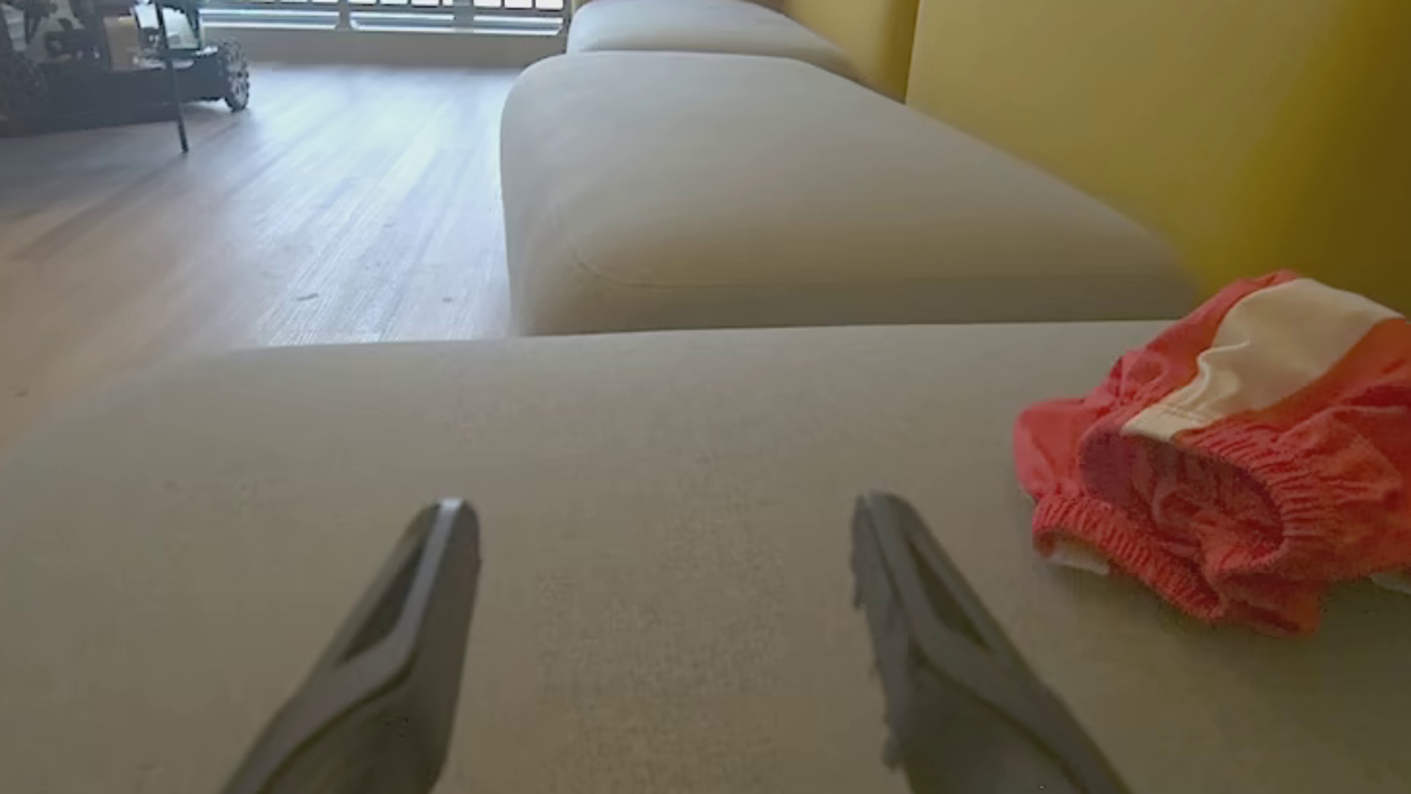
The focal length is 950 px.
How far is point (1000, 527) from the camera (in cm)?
34.9
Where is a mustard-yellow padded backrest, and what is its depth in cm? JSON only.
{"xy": [1353, 45], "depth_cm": 71.0}
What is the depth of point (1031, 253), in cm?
78.8
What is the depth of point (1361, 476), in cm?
27.5
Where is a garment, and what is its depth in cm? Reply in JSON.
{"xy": [1285, 463], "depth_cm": 27.5}
